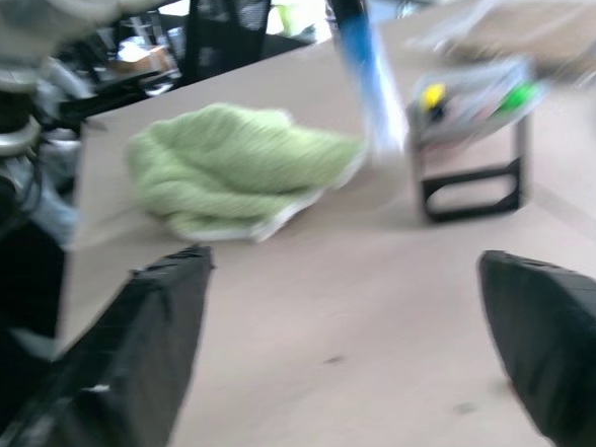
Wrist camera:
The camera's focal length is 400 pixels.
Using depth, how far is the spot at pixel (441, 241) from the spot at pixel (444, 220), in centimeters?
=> 1.9 centimeters.
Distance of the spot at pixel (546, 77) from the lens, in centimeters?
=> 42.6 centimeters.
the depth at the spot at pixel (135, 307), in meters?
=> 0.068 meters.
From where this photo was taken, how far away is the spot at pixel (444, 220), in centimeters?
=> 29.0 centimeters.
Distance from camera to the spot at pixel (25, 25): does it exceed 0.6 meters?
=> No.
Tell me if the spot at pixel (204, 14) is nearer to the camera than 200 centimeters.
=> Yes.
